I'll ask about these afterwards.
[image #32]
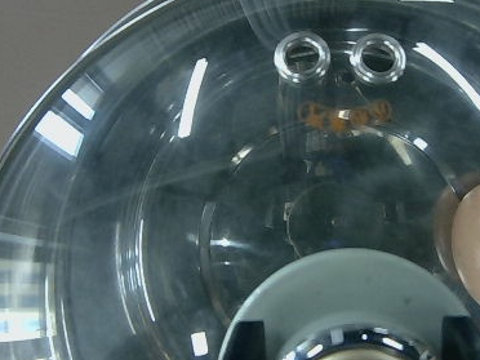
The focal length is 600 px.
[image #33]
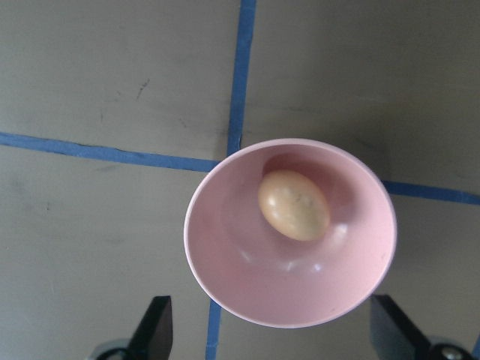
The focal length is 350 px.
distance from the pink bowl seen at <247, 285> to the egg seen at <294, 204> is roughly 7.3 centimetres
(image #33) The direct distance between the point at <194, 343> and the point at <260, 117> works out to 22.3 centimetres.
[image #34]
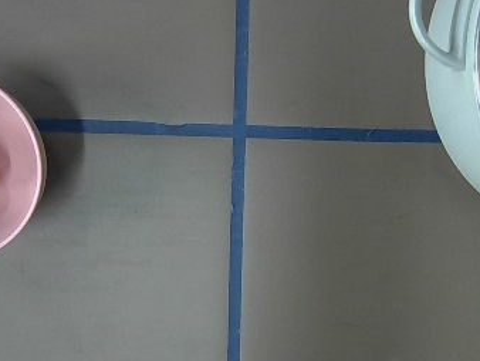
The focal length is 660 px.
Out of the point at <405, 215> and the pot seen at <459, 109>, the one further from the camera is the point at <405, 215>.
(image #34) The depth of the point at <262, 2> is 49.2 centimetres.
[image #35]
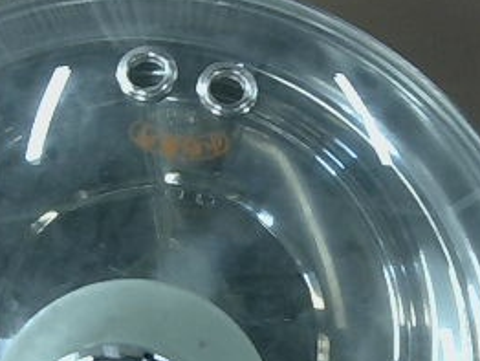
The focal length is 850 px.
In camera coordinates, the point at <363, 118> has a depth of 25.2 centimetres.
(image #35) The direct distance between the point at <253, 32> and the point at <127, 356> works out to 10.8 centimetres.
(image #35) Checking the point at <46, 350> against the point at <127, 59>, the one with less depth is the point at <46, 350>.
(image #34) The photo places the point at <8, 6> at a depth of 50.5 centimetres.
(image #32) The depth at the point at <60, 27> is 34.5 centimetres.
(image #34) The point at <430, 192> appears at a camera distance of 50.2 centimetres.
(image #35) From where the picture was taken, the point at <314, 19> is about 24.1 centimetres away.
